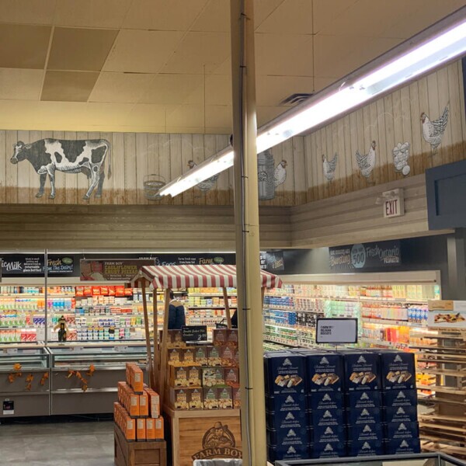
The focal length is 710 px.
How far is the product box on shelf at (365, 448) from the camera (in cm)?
402.0
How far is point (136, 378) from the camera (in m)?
7.340
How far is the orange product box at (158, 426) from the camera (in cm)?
713.3
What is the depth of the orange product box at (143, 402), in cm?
718.4
